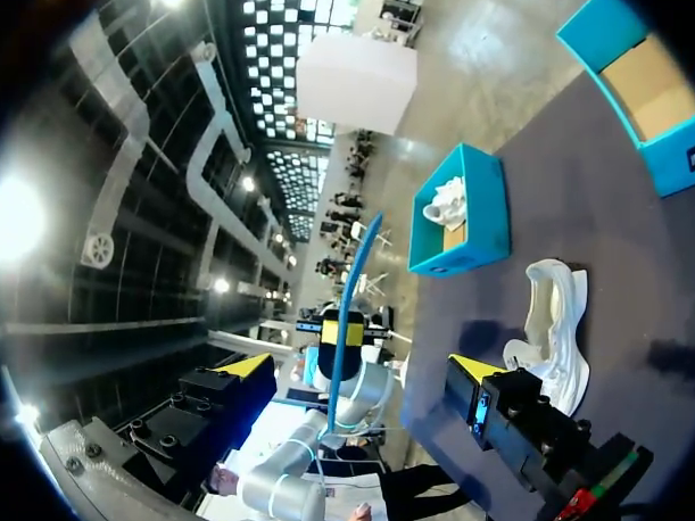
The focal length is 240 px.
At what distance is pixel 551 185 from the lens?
35.7cm

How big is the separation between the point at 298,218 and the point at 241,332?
14.152 ft

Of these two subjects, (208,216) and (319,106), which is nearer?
(319,106)

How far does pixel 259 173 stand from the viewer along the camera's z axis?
7571 mm

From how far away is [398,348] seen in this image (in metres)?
3.210

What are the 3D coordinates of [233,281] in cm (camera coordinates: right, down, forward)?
(-378.9, 66.0, 731.1)

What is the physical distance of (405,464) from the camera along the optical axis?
1945 millimetres

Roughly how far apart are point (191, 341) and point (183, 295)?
1.386m

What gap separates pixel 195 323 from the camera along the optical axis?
5.601 m

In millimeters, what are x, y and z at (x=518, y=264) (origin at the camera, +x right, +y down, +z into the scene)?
(394, 5, 453)

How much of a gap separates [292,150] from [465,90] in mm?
6213

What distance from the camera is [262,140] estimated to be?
717.6cm

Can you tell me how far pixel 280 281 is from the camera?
25.790 ft

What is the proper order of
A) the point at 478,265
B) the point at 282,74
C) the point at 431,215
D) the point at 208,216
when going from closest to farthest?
1. the point at 478,265
2. the point at 431,215
3. the point at 282,74
4. the point at 208,216

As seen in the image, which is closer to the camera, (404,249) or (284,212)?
(404,249)

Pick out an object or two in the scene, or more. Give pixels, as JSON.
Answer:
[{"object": "shoe", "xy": [551, 321]}]

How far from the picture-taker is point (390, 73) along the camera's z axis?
409.8cm

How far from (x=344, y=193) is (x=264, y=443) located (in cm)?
694.1
